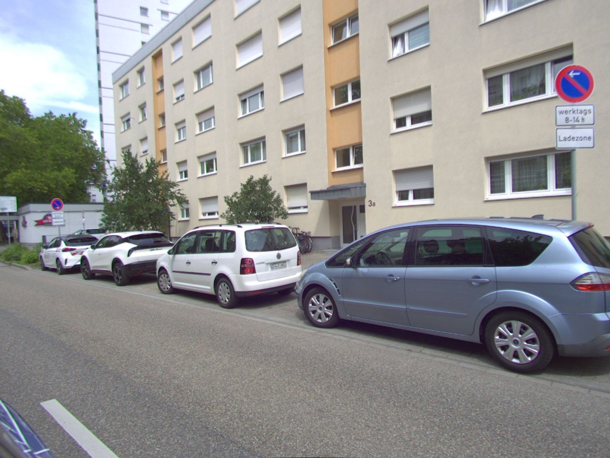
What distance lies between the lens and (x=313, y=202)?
1783cm

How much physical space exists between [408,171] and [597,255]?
1106 cm

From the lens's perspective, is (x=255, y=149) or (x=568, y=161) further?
(x=255, y=149)

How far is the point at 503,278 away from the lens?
4.07 meters

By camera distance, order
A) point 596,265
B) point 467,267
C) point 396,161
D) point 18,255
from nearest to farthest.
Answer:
point 596,265 < point 467,267 < point 396,161 < point 18,255

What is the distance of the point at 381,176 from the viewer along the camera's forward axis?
1506cm

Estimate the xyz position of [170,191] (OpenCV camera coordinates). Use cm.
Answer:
(-1003, -276, 2862)

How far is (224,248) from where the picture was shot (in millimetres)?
7587

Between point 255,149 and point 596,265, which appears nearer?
point 596,265

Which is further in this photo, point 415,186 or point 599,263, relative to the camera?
point 415,186

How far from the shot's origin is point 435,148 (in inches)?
526

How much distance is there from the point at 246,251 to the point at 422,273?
3.62 metres

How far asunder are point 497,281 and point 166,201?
938 inches

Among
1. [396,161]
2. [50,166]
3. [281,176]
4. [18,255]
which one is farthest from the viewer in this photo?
[50,166]

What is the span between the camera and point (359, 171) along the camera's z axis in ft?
53.3

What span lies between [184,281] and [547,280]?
23.7ft

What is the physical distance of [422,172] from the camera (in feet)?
46.0

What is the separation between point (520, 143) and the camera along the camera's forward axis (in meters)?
11.4

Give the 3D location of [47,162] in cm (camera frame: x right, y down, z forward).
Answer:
(-3622, -905, 5430)

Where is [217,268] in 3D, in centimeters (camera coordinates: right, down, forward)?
(-175, 77, 765)

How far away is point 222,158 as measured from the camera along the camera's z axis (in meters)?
23.3

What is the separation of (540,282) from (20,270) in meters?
17.8

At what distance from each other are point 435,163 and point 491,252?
990 centimetres
